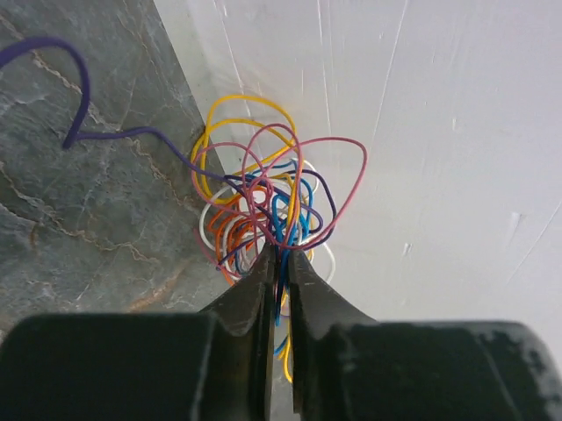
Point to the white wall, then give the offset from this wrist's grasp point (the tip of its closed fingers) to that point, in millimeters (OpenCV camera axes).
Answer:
[439,132], offset (72, -56, 7)

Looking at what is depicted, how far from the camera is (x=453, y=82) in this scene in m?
0.136

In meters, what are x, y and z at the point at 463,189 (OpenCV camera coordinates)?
(0.091, -0.011, 0.176)

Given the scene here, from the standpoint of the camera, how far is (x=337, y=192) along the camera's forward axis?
212 mm

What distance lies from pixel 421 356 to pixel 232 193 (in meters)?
0.165

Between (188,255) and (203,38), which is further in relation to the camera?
(188,255)

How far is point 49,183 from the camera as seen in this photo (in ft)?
0.348

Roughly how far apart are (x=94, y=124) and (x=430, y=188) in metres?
0.159

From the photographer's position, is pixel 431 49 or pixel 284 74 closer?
pixel 431 49

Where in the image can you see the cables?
(263,197)

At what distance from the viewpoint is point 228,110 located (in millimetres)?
178

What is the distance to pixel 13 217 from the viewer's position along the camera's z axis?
0.325ft

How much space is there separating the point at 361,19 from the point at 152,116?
0.090 metres

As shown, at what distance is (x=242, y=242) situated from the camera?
183 mm

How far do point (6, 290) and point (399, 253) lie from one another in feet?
0.706

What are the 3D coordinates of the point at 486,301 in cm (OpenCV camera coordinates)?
(14.4, 6.5, 24.5)

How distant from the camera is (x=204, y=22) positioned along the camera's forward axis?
0.483ft

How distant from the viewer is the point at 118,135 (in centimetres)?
12.4

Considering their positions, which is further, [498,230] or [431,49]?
[498,230]
